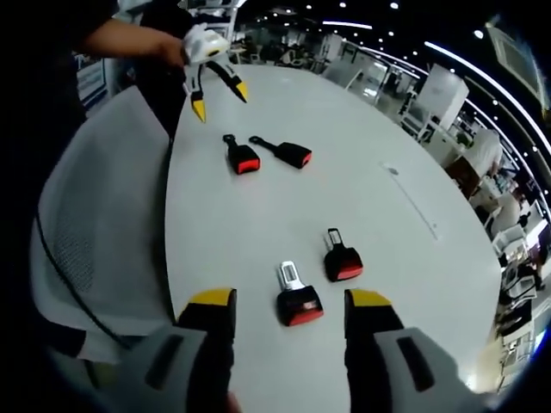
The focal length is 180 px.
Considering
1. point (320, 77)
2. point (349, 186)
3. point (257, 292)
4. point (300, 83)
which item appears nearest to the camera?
point (257, 292)

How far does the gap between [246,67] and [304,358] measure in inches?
69.37

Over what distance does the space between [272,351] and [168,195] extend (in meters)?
0.298

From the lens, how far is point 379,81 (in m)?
3.745

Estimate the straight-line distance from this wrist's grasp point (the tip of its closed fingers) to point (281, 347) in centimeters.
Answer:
12.0

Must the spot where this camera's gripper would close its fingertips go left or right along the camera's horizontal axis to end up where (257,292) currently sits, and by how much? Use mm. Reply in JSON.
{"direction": "left", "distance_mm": 35}

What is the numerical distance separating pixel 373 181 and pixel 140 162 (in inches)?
20.46

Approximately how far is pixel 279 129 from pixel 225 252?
0.387m

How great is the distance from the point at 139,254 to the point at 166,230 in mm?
66

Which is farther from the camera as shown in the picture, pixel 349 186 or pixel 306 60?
pixel 306 60

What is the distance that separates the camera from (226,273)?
0.745ft

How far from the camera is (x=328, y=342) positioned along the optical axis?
7.41 inches

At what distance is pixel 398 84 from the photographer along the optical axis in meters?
3.570

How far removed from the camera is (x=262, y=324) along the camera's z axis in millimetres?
194

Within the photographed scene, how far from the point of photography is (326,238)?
0.291m

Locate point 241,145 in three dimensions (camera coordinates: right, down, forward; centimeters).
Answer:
(-8.6, -13.7, 36.3)

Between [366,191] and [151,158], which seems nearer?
[151,158]

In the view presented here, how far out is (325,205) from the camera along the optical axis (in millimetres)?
335

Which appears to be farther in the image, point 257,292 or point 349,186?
point 349,186

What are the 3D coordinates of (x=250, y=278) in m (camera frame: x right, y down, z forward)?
(-0.042, 0.091, 0.229)

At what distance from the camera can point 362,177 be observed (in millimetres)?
418

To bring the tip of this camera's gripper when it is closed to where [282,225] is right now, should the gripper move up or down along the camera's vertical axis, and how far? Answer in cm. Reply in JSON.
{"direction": "up", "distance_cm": 3.7}

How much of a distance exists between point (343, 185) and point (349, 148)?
0.624 ft

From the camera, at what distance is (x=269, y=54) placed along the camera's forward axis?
156.73 inches

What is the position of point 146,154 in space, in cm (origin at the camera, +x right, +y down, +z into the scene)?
(-26.6, -11.0, 27.4)

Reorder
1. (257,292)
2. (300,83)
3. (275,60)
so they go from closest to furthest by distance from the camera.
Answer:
(257,292) < (300,83) < (275,60)

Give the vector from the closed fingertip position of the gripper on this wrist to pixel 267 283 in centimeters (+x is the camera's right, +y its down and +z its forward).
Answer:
(-2.3, 3.6, 10.4)
